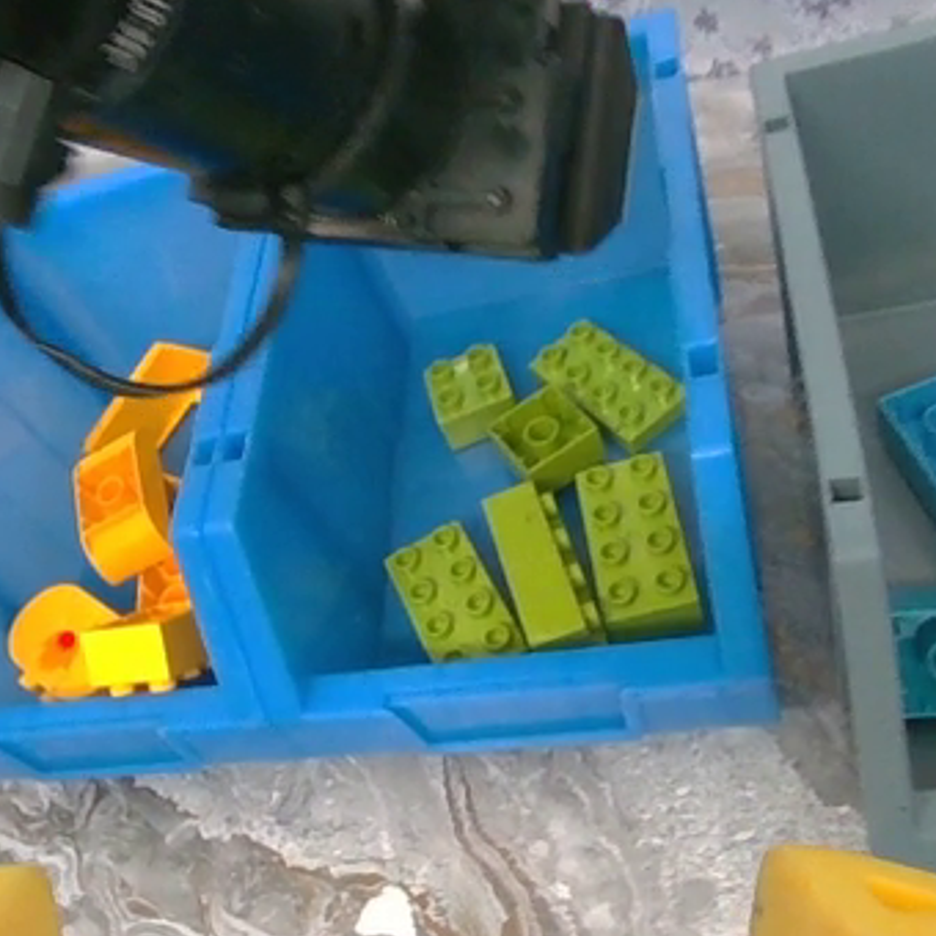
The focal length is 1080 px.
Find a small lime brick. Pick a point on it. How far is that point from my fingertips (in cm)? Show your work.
Where the fingertips would meet: pixel (404, 906), depth ≈ 9.3 cm
Small lime brick: pixel (452, 601), depth ≈ 38.0 cm
Forward = object depth − fingertip depth = 38.0 − 9.3 = 28.7 cm
Right of the fingertips ≈ 2.0 cm
Down from the fingertips ≈ 0.1 cm
Total distance = √(forward² + right² + down²) = √(28.7² + 2.0² + 0.1²) = 28.8 cm
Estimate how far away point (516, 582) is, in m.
0.367
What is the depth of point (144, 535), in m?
0.402
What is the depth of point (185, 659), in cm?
36.3
